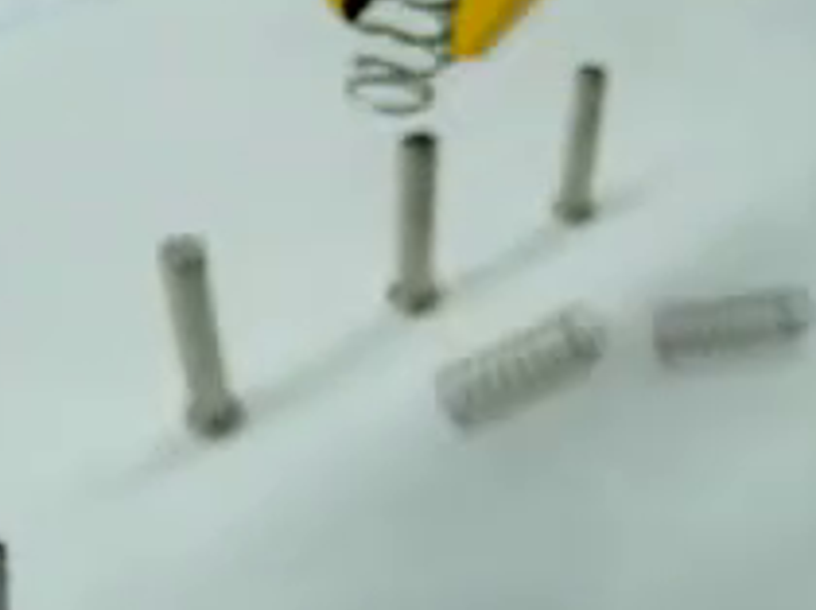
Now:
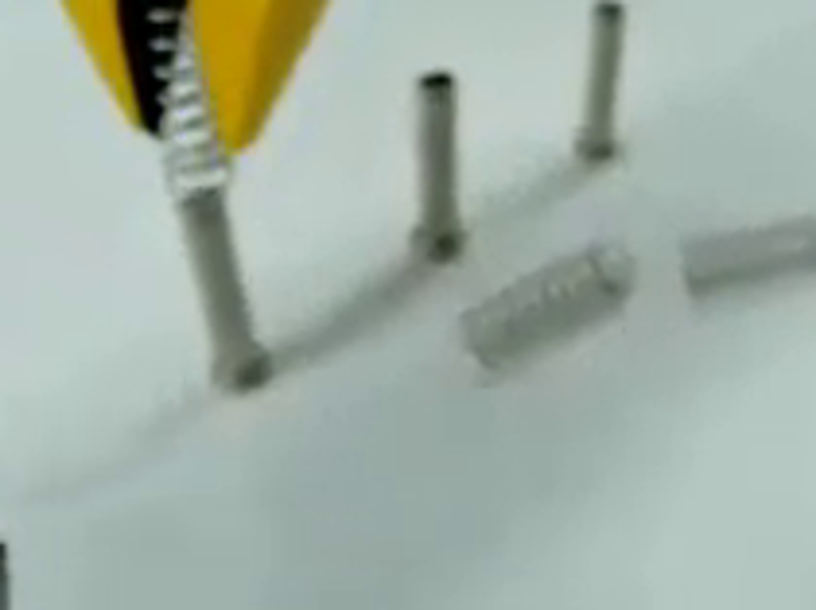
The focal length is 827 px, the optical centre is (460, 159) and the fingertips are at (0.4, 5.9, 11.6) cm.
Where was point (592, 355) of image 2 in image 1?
[561, 416]
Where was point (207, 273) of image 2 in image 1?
[184, 321]
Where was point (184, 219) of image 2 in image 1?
[164, 268]
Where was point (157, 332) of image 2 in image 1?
[130, 376]
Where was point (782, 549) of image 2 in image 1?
out of view
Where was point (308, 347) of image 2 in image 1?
[281, 397]
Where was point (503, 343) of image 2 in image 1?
[474, 401]
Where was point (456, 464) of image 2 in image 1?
[424, 519]
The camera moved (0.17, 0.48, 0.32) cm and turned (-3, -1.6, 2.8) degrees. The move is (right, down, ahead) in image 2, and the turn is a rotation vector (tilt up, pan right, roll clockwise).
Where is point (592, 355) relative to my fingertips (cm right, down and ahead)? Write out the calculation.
Same point in image 1: (561, 416)
Lens distortion: too large to triangulate
Depth by eye ≈ 21.8 cm
Right of the camera ≈ 3.6 cm
Down from the camera ≈ 5.3 cm
Offset = (right, down, depth) − fingertips = (3.6, 5.3, 21.8) − (0.4, 5.9, 11.6) = (3.2, -0.6, 10.2) cm
Would closing now pinch that exact spot? no
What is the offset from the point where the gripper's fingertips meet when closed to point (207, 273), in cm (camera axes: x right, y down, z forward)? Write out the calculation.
Same point in image 1: (184, 321)
Lens distortion: too large to triangulate
Depth by eye ≈ 18.5 cm
Right of the camera ≈ -5.9 cm
Down from the camera ≈ 2.7 cm
Offset = (right, down, depth) − fingertips = (-5.9, 2.7, 18.5) − (0.4, 5.9, 11.6) = (-6.3, -3.2, 6.9) cm
Would closing now pinch that exact spot? no
